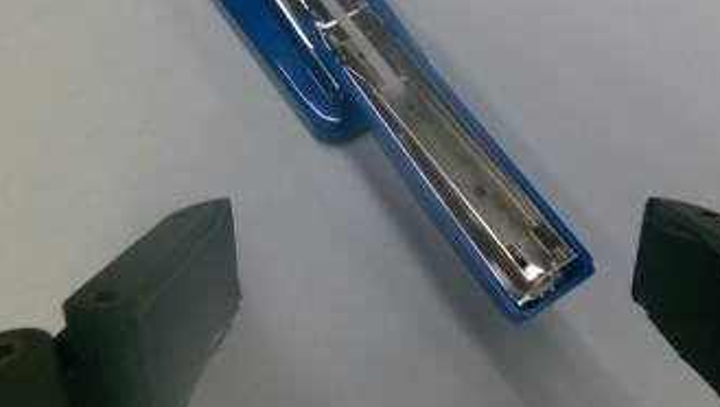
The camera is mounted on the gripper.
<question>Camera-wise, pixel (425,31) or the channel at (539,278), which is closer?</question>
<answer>the channel at (539,278)</answer>
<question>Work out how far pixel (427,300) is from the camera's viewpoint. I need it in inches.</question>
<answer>5.8 inches</answer>
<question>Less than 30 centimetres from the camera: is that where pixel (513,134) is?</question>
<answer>yes</answer>
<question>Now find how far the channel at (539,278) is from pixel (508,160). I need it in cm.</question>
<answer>3.2 centimetres</answer>
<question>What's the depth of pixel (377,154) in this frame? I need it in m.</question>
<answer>0.166 metres</answer>
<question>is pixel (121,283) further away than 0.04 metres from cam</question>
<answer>yes</answer>
